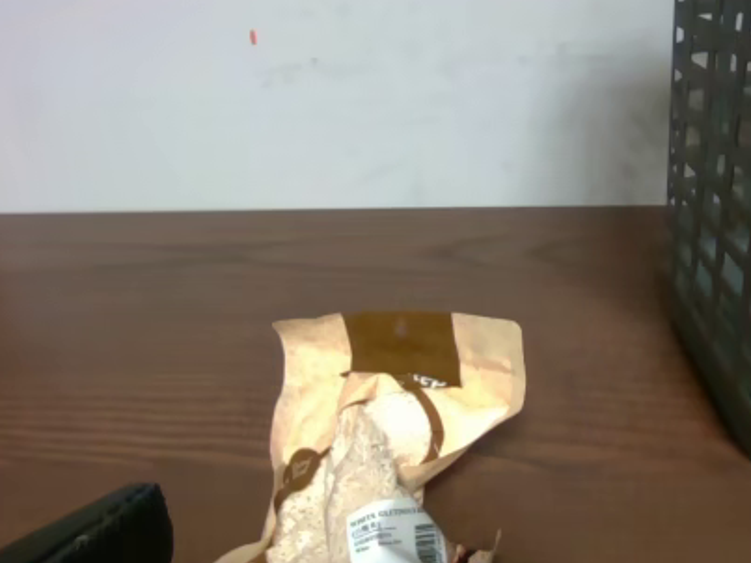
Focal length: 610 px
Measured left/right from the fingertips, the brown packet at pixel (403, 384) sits 2.8 cm to the left.
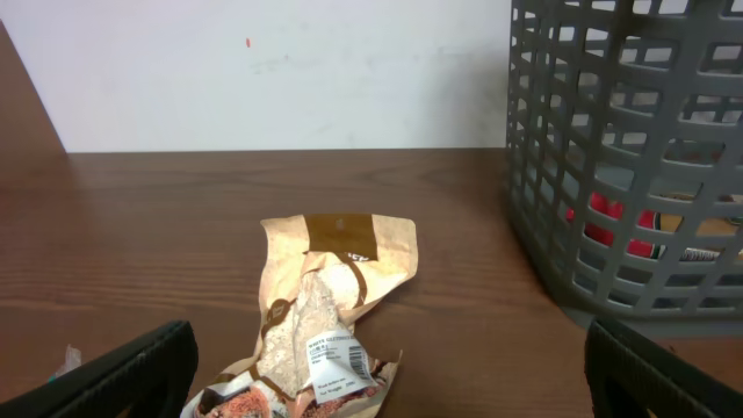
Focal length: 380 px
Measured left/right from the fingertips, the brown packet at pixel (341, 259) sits 2.8 cm to the left.
